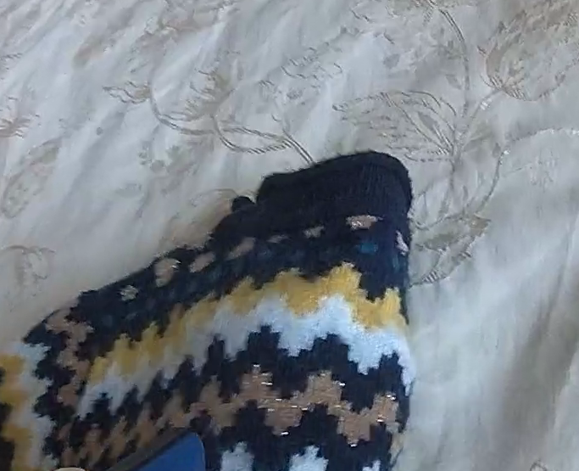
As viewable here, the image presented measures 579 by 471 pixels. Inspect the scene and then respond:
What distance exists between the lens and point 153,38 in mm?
407

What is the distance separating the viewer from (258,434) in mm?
176

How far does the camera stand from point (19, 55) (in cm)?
52.0

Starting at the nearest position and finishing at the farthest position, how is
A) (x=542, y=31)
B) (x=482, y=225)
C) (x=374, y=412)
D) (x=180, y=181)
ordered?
(x=374, y=412) < (x=482, y=225) < (x=542, y=31) < (x=180, y=181)

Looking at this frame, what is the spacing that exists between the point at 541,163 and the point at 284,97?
0.136 metres

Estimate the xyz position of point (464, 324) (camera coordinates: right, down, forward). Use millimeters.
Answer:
(55, 28, 193)

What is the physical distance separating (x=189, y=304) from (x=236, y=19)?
0.710ft

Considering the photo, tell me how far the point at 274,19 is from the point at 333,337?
227mm

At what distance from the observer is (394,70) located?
0.277 metres

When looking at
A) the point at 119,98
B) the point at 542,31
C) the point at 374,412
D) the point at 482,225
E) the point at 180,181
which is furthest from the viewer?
the point at 119,98

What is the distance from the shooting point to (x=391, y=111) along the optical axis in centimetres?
26.3

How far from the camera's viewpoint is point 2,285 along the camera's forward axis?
339 millimetres

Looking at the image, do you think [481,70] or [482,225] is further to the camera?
[481,70]

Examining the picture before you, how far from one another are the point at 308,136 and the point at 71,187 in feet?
0.513

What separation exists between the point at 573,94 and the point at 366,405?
14.6 centimetres

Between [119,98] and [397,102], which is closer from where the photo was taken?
[397,102]

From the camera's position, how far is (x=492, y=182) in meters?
0.217

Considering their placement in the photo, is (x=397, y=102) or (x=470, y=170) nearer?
(x=470, y=170)

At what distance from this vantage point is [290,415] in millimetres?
174

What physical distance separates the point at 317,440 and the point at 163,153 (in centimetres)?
20.1

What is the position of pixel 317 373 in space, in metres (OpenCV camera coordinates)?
(0.008, 0.040, 0.179)

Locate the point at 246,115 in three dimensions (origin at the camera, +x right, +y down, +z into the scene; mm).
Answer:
(-22, -59, 308)

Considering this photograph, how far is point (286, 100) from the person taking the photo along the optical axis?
30.0cm
